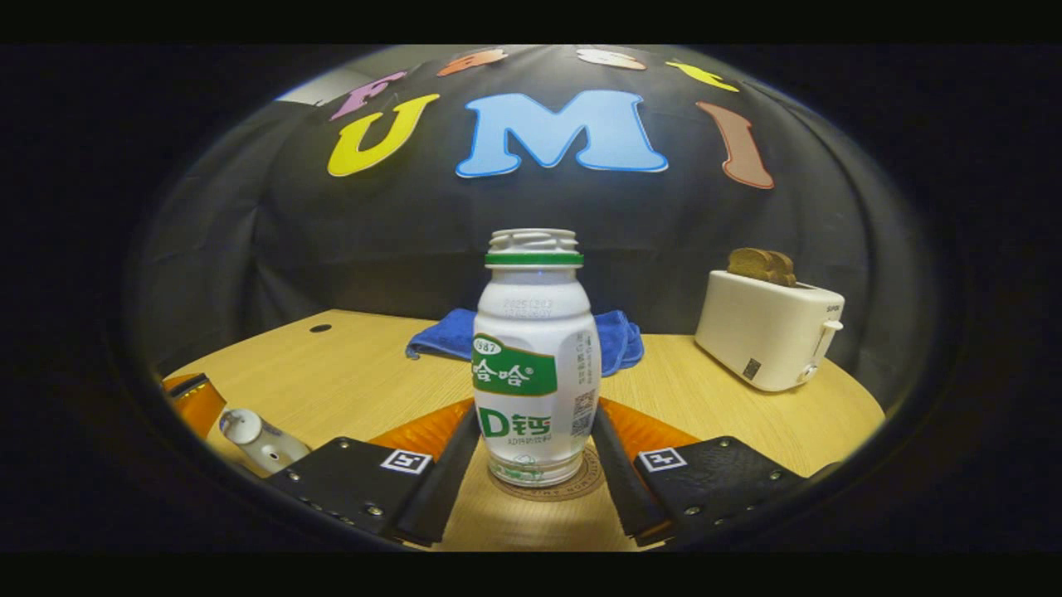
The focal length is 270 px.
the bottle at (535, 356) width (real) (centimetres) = 5.6
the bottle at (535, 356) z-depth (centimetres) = 10.1
